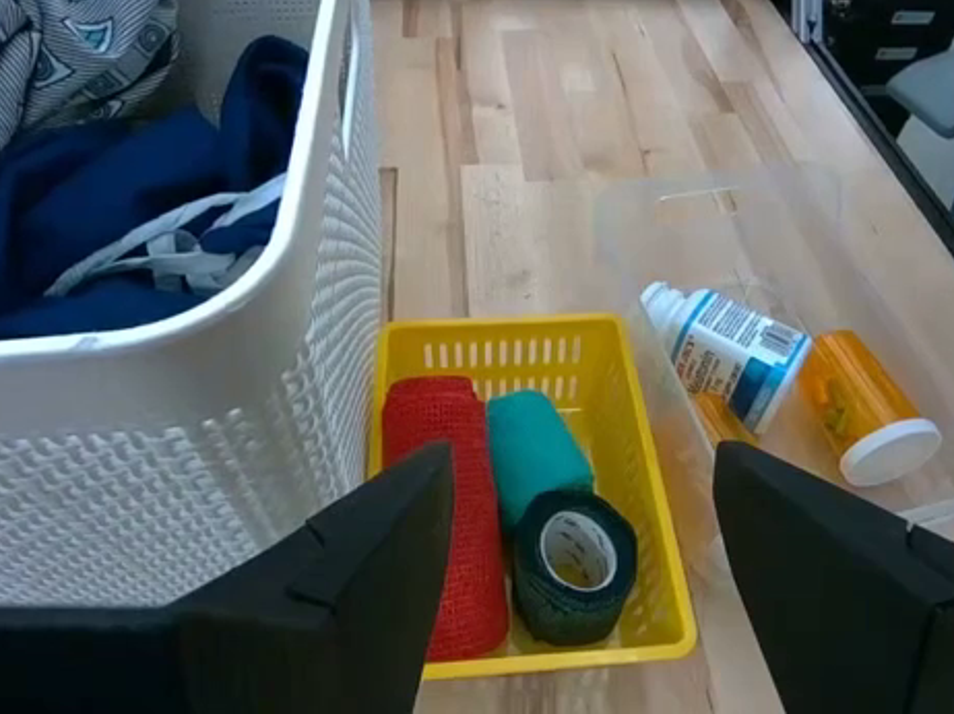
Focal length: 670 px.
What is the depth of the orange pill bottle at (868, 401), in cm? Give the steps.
True size ≈ 4.6 cm
Endpoints: (824, 440), (893, 380)
Size in pixels = √((893 - 824)² + (440 - 380)²) = 91 px
Distance = focal length · true size / size in pixels = 670 · 4.6 / 91 = 33.9 cm
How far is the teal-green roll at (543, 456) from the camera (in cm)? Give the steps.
True size ≈ 3.8 cm
Endpoints: (494, 465), (580, 451)
Size in pixels = √((580 - 494)² + (465 - 451)²) = 87 px
Distance = focal length · true size / size in pixels = 670 · 3.8 / 87 = 29.3 cm
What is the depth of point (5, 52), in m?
0.248
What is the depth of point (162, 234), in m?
0.265
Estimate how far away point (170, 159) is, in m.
0.285
